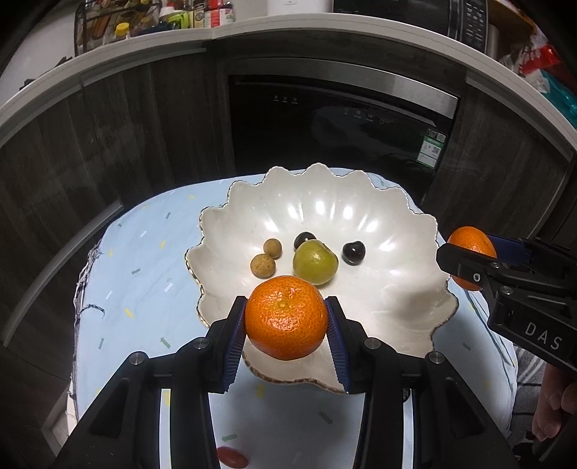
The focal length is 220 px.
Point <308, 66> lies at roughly 377 mm from the camera.
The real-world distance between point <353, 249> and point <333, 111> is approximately 359 mm.
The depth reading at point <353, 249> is 253 mm.
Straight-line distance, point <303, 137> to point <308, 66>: 192 mm.
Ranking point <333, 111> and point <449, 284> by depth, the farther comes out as point <333, 111>.
